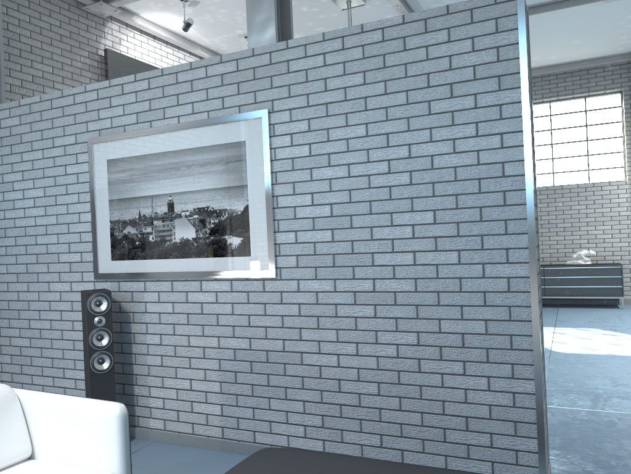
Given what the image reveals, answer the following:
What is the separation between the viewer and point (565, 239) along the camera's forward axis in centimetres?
925

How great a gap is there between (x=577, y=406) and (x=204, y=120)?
131 inches

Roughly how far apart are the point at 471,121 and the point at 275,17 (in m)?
1.37

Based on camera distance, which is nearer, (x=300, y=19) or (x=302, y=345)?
(x=302, y=345)

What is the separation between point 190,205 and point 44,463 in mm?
1681

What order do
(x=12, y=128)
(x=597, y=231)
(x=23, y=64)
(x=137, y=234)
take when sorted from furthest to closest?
(x=597, y=231)
(x=23, y=64)
(x=12, y=128)
(x=137, y=234)

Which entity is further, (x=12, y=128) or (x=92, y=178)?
(x=12, y=128)

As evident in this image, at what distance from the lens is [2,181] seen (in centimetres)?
434

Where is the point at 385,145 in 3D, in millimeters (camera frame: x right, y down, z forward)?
(382, -500, 2987)

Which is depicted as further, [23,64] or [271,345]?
[23,64]

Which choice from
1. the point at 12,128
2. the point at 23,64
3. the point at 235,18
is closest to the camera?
the point at 12,128

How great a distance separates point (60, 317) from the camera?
4.09 metres

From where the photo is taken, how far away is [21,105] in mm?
4230

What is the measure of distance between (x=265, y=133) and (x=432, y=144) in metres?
1.01

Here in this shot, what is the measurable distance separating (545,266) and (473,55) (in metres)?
6.93

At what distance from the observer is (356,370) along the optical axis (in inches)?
121

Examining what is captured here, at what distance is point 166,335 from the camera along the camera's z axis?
367 cm

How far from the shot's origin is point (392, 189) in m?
2.98

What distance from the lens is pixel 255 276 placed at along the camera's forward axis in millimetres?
3334

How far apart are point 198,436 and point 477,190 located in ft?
7.69

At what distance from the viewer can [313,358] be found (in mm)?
3199

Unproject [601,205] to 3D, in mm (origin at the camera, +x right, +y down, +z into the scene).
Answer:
(4721, -513, 9013)

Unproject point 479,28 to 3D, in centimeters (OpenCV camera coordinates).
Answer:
(83, -105, 276)
